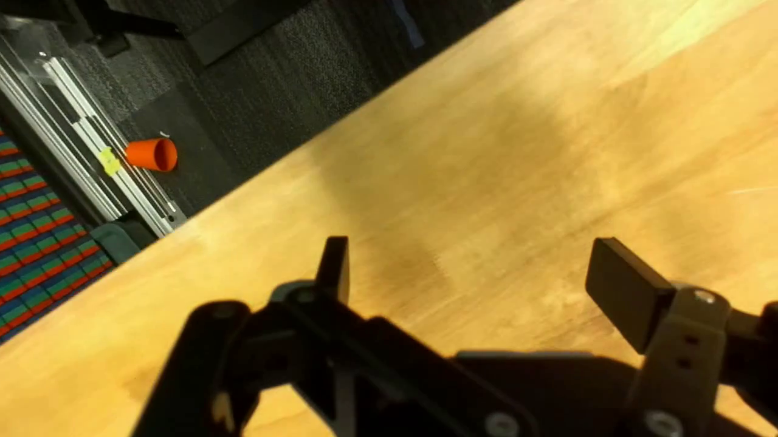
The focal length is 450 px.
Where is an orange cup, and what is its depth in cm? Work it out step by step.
Location: (152, 154)
Edges: (151, 139), (151, 170)
Size in pixels = 170 - 139 = 31 px
Actual size ≈ 7.8 cm
Depth = focal length × actual size / size in pixels = 450 × 7.8 / 31 = 113.2 cm
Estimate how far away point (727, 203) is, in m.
0.278
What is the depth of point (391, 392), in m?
0.081
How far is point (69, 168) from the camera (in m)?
1.116
